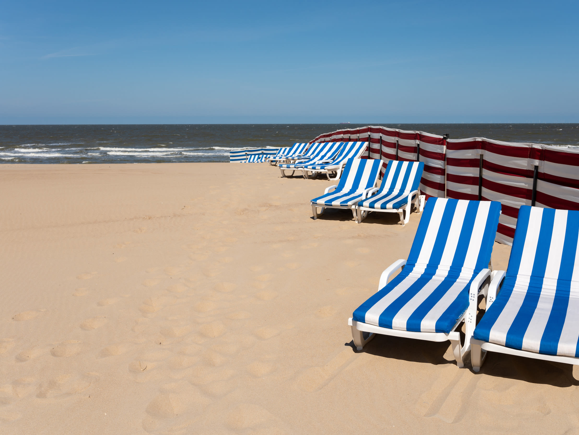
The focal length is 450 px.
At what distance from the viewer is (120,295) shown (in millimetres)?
4133

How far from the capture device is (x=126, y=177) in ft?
43.0

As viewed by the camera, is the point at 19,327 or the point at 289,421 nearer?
the point at 289,421

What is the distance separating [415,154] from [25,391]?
6948mm

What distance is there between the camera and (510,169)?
5.19m

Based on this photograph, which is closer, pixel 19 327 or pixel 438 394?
pixel 438 394

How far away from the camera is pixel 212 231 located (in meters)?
6.30

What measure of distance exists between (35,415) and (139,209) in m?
5.64

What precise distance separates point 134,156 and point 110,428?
2789cm

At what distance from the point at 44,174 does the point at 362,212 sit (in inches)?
452

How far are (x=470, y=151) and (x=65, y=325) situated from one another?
5.13 meters

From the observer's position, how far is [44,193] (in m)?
9.58

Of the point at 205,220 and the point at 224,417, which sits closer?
the point at 224,417

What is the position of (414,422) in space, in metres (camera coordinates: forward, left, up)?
(2.30, -0.65, -1.06)

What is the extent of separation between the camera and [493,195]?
18.1 ft

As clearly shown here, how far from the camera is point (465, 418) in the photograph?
2.30m

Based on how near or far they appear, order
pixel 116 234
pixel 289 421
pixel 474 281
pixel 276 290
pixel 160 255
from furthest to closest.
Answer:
pixel 116 234, pixel 160 255, pixel 276 290, pixel 474 281, pixel 289 421

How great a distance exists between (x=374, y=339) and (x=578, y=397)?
4.10ft

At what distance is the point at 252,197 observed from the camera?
29.0 feet

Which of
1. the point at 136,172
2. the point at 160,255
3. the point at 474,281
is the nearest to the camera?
the point at 474,281

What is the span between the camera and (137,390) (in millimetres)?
2676

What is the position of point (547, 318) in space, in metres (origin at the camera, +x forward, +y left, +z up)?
(2.68, -1.57, -0.61)

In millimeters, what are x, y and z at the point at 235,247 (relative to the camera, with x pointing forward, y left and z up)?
(5473, 661, -370)
